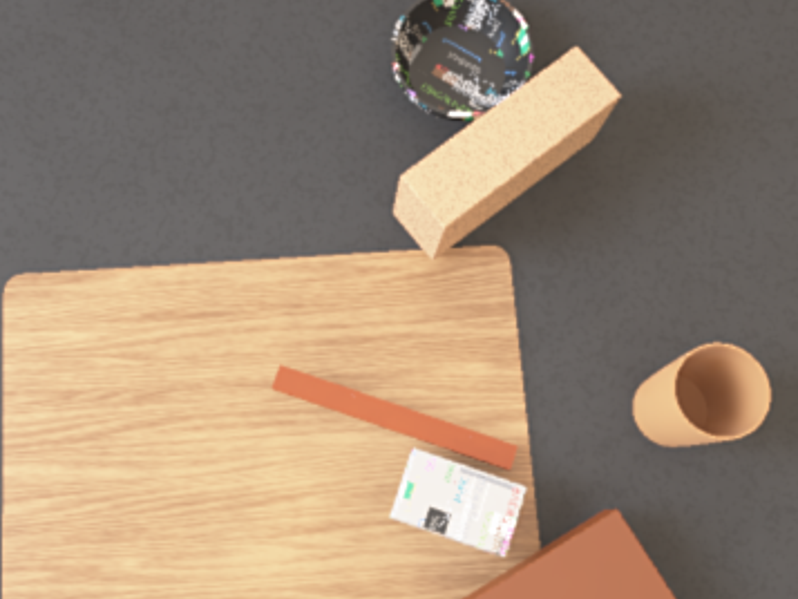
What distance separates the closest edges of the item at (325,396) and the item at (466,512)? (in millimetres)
10

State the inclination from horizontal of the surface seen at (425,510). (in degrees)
1

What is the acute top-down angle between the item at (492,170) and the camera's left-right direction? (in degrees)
39

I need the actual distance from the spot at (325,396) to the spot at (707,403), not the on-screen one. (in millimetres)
256

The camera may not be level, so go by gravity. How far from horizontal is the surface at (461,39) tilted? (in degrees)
1

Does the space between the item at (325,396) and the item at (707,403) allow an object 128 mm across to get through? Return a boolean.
False

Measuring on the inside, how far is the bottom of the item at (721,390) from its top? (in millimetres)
81

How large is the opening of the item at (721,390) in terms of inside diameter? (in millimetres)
54

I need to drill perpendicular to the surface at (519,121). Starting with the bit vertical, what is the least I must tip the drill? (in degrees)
0

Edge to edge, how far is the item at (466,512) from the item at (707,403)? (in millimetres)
91

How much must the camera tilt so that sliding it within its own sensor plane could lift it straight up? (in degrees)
75

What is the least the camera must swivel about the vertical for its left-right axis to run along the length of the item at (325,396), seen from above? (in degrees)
18

